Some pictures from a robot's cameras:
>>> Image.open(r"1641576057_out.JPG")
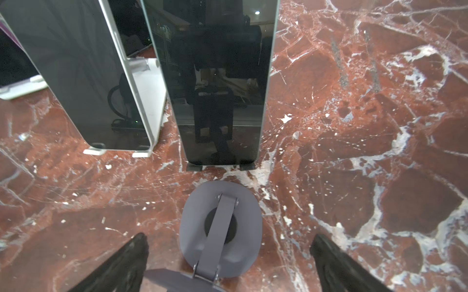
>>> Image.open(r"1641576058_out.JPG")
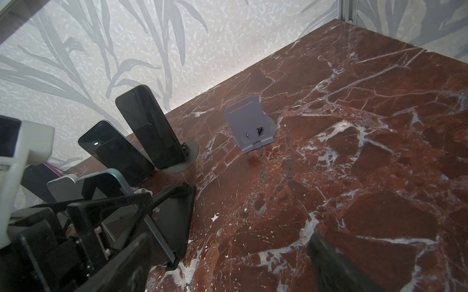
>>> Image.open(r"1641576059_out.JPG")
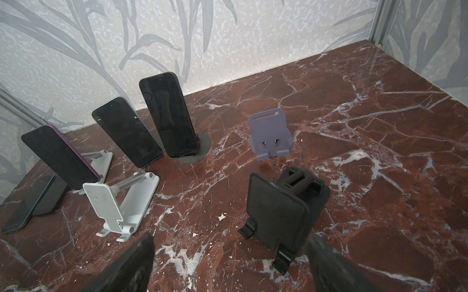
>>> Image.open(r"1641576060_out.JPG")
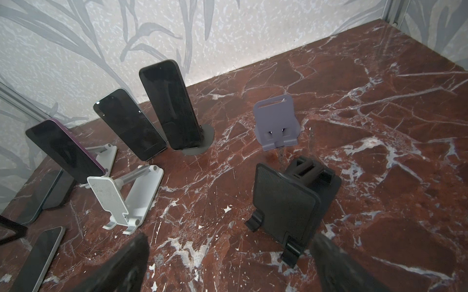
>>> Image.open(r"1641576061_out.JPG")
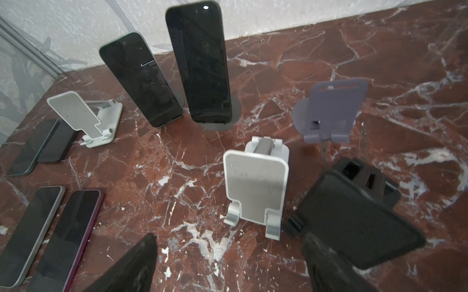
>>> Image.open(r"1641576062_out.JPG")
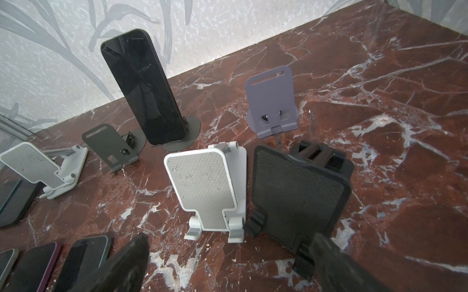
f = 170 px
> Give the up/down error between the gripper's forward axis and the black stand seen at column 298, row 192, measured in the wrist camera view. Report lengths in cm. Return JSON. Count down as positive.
{"down_cm": -0.4}
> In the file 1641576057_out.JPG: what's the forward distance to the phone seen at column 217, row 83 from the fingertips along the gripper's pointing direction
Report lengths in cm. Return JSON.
{"value_cm": 5.7}
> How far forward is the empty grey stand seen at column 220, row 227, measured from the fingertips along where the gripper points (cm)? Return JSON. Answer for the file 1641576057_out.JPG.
{"value_cm": 3.1}
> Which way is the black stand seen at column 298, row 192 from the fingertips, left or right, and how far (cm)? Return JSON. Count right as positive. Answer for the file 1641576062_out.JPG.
{"right_cm": 5.4}
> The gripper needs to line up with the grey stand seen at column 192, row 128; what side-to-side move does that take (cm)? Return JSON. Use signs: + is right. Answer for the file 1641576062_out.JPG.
{"right_cm": -6.5}
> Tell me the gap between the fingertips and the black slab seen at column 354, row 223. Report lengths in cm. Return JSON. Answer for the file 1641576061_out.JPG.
{"value_cm": 11.0}
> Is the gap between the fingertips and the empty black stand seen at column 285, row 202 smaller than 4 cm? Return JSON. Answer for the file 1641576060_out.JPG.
{"value": false}
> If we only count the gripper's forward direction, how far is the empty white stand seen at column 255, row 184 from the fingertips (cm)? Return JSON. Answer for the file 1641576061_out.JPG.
{"value_cm": 7.9}
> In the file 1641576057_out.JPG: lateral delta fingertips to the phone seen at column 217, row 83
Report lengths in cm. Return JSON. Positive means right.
{"right_cm": -0.5}
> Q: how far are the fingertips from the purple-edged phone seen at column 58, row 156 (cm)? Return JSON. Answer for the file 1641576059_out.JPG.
{"value_cm": 44.7}
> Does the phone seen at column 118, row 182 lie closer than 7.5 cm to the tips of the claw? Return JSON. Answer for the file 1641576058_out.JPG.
{"value": false}
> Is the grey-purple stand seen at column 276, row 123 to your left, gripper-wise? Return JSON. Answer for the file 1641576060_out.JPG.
{"value": false}
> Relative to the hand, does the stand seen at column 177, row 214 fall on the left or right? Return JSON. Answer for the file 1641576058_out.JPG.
{"value": "left"}
